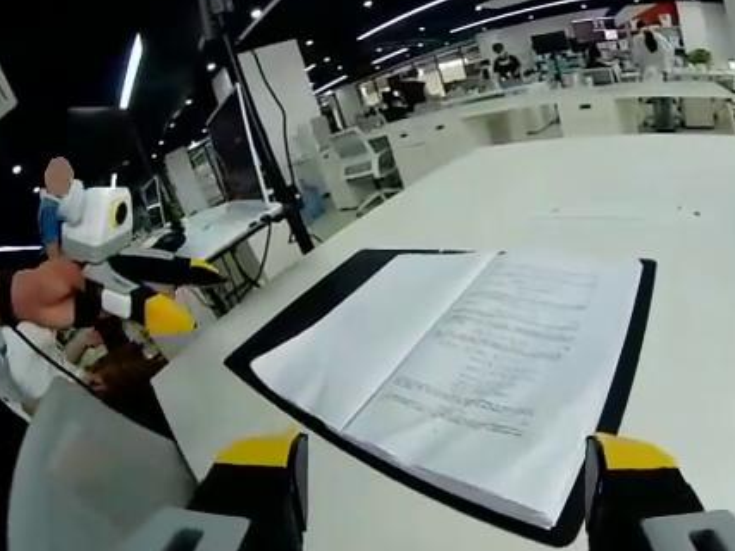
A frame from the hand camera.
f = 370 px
The actual distance between the point at column 326, row 376 and the point at column 247, row 176 is close to 474 millimeters.
The point at column 315, row 171 lies at roughly 4077 millimeters from the camera.
The Euclidean distance from the point at column 531, row 365 to the point at column 358, row 102 measures 5742 millimeters.
Measured in 3D, the distance from the point at column 441, row 71 to the point at column 315, row 171 is 2848 millimeters.
As far as I can tell, the point at column 398, row 505 is 213 millimeters from the camera.
When the point at column 441, row 71 and the point at column 326, row 376 are compared by distance to the camera, the closer is the point at column 326, row 376.
The picture puts the point at column 358, row 102 at a depth of 5279 millimeters.
Comparing the point at column 531, row 365 with the point at column 247, row 176, the object at greater depth is the point at column 247, row 176.
